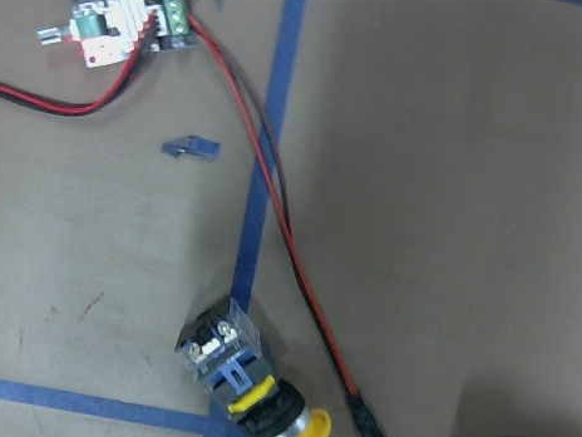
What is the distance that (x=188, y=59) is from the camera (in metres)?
0.27

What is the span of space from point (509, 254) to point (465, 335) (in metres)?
0.05

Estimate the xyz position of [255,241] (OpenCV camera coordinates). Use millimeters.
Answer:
(-17, 11, 279)

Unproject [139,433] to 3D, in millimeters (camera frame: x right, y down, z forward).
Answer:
(-75, 107, 283)

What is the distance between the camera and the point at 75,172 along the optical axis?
0.876 feet

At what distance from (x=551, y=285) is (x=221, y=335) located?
168mm

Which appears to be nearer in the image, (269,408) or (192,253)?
(269,408)

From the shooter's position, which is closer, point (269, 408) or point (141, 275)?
point (269, 408)

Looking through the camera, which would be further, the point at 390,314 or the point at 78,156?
the point at 390,314

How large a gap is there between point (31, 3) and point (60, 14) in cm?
1.3

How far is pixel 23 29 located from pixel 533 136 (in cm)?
24.1

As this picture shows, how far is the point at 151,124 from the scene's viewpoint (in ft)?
0.88

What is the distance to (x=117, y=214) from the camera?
0.27 metres

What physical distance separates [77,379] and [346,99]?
7.35 inches

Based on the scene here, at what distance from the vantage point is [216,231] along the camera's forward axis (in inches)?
10.88

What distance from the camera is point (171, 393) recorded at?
0.28m

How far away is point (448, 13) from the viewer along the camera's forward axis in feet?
0.90

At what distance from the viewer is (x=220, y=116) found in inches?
10.66

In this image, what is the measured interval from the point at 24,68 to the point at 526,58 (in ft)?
0.76

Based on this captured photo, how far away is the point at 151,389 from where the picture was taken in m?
0.28

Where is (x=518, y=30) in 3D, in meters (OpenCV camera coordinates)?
(0.106, -0.087, 0.279)
